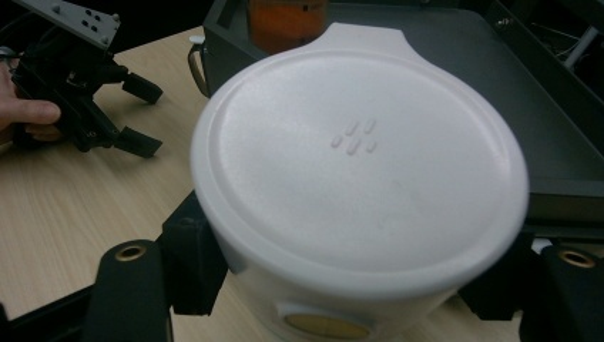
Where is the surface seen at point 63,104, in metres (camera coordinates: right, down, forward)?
(-0.188, -0.053, 0.243)

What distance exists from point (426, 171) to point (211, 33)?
0.635ft

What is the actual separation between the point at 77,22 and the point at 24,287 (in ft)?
0.652

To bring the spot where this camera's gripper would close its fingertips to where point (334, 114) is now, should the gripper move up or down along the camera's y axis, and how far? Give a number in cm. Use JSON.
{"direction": "up", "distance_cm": 2.1}

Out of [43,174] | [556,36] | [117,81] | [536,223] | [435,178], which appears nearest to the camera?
[435,178]

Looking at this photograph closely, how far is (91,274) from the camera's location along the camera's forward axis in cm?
22.7

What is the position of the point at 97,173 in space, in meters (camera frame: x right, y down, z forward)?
(-0.192, 0.001, 0.291)

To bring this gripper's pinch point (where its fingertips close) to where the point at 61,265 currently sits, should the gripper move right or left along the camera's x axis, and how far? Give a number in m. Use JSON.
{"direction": "left", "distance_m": 0.188}

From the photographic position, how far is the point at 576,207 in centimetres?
13.8

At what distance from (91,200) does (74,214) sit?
0.017 m

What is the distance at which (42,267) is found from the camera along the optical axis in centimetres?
22.9

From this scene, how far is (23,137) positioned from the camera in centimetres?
28.8

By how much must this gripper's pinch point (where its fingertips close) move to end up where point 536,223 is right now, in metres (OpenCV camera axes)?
(0.100, 0.016, 0.030)

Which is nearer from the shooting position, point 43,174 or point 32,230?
point 32,230

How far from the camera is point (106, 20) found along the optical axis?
0.256 meters

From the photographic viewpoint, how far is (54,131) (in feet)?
0.943

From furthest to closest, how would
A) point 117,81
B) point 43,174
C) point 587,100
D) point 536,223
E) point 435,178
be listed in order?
point 117,81 > point 43,174 > point 587,100 > point 536,223 > point 435,178

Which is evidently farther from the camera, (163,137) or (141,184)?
(163,137)

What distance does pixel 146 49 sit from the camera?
1.460 ft

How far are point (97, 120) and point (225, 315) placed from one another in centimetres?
19.3

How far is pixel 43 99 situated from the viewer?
0.246 meters

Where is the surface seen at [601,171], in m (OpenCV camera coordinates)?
(0.207, 0.000, 0.211)

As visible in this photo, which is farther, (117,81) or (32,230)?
(117,81)

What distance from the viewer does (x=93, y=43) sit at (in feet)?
0.782

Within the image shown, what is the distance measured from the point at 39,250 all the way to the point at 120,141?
10.3 centimetres

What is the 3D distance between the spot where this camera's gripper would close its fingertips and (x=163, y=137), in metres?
0.268

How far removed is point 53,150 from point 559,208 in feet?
1.322
